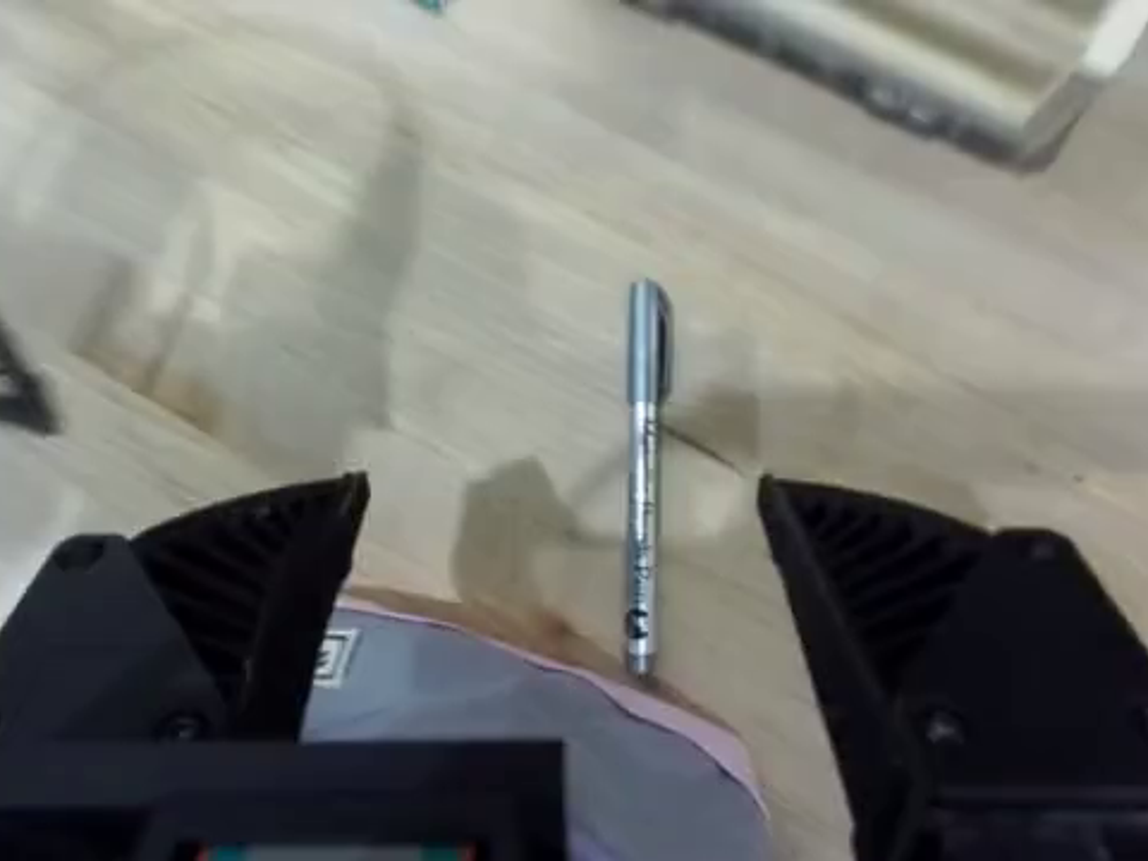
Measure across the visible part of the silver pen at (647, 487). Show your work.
Physical span ≈ 14.2 cm
Endpoints: (645, 675), (650, 281)
Span in pixels = √((650 − 645)² + (675 − 281)²) = 394 px
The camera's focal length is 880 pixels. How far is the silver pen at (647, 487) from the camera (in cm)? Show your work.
Depth = focal length × physical span ÷ span in pixels = 880 × 14.2 ÷ 394 = 31.7 cm
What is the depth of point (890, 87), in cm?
29.0
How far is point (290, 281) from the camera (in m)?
0.35
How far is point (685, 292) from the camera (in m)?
0.33
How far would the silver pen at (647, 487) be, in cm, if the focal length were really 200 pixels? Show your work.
Depth = focal length × physical span ÷ span in pixels = 200 × 14.2 ÷ 394 = 7.2 cm
